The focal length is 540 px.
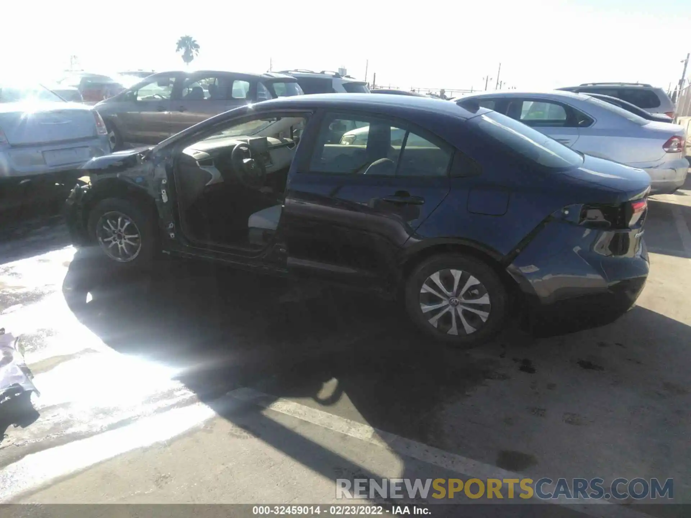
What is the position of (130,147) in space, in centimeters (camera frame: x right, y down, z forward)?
(-438, -227, 1098)

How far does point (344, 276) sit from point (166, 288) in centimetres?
169

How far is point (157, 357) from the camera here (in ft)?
11.5

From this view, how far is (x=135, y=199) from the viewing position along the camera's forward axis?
460cm

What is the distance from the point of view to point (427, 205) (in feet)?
11.2

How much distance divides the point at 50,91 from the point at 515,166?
271 inches

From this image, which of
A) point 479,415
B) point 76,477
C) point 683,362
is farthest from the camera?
point 683,362

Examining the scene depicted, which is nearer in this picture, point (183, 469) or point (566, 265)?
point (183, 469)

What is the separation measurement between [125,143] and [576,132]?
858cm

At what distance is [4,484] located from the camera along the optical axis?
2441 mm

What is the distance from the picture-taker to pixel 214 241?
4.43 m

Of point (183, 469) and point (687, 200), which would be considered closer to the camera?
point (183, 469)

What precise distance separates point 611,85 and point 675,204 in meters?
4.30

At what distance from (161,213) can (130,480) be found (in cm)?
249

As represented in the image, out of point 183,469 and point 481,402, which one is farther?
point 481,402

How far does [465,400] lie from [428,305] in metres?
0.71

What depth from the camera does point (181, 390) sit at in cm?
316

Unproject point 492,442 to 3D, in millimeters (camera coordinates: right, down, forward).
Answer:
(746, 933, 2738)

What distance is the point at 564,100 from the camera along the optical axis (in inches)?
276

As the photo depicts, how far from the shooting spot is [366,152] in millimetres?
3744

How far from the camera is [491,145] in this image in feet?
11.1

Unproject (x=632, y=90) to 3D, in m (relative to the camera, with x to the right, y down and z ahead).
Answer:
(5.97, -3.51, 11.18)

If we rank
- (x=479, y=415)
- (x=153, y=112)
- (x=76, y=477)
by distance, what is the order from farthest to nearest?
(x=153, y=112)
(x=479, y=415)
(x=76, y=477)
